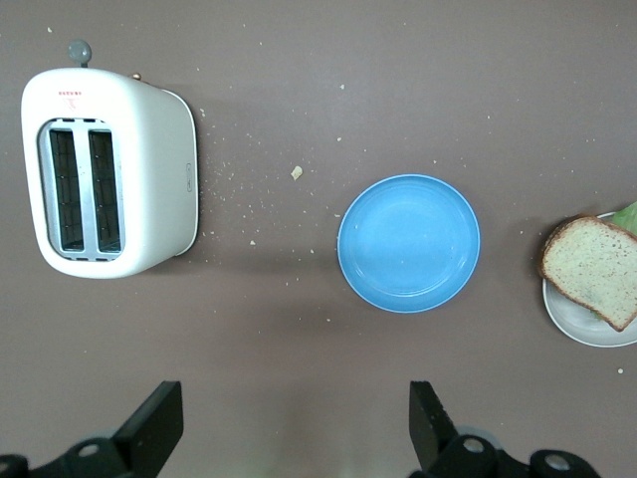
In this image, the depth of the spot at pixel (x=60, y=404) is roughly 644 mm.
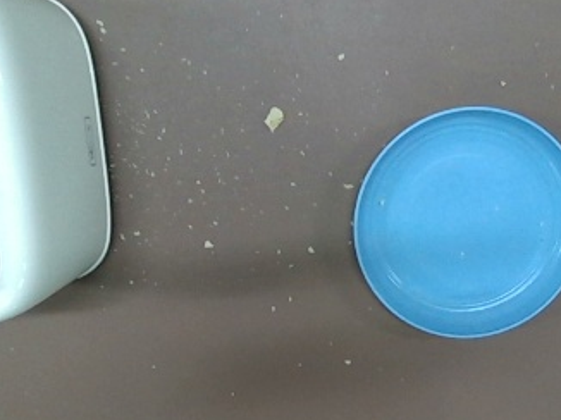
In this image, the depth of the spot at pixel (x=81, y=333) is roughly 611 mm.
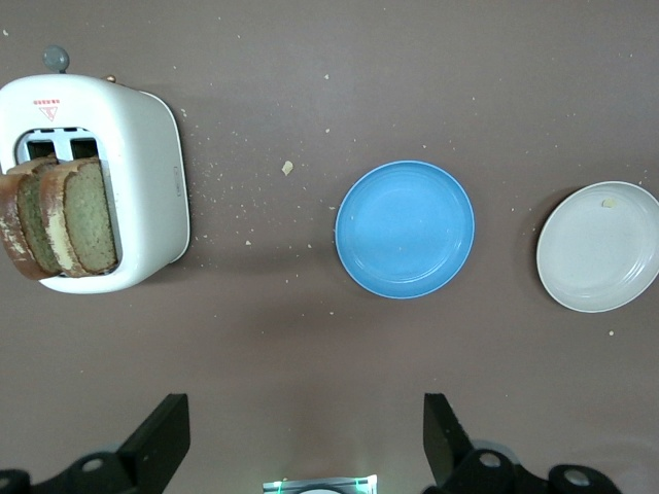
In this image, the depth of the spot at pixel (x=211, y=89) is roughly 533 mm.
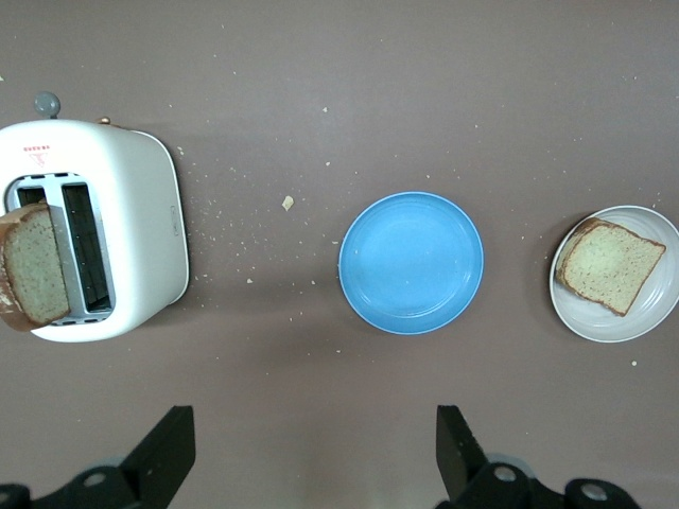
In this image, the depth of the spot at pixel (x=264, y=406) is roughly 615 mm.
